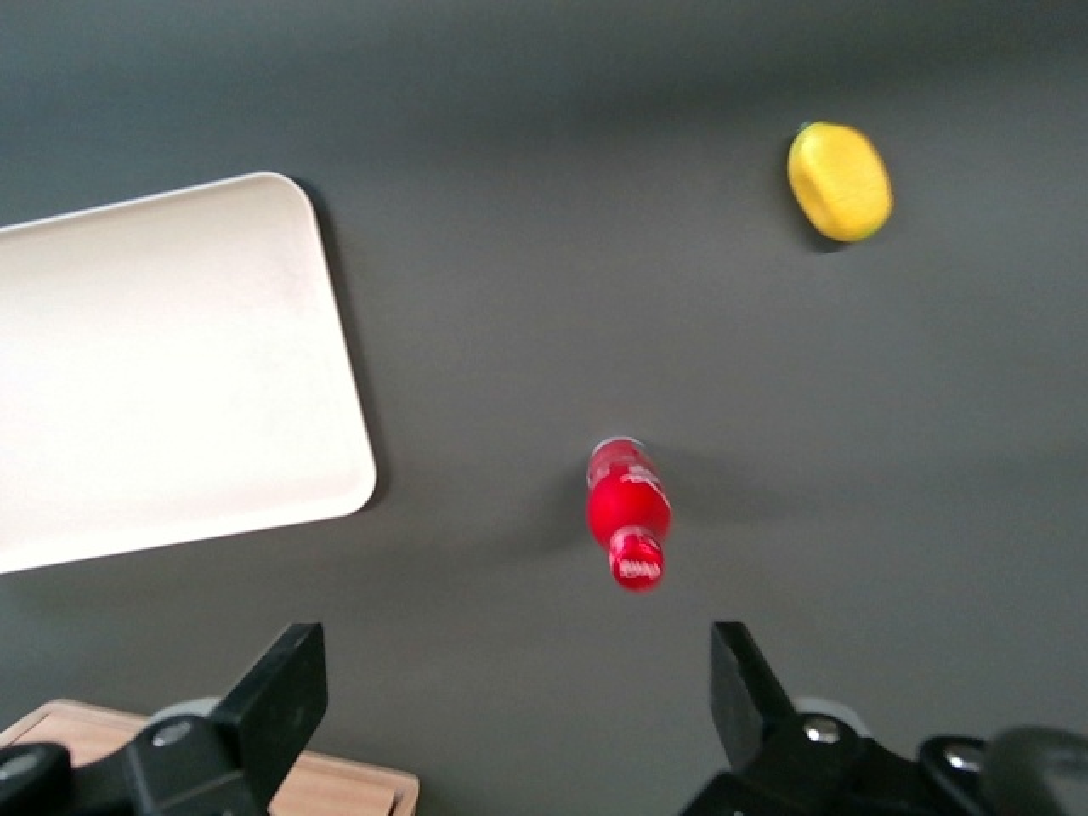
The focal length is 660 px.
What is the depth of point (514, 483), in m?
0.515
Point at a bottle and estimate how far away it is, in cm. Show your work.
Pixel: (629, 510)
Edges: (587, 514), (670, 514)
Size in the image = 670 - 587 = 83 px
True size ≈ 4.9 cm
Distance from the camera = focal length × true size / size in the image = 660 × 4.9 / 83 = 39.0 cm
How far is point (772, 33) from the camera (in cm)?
45.5
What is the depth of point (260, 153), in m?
0.480
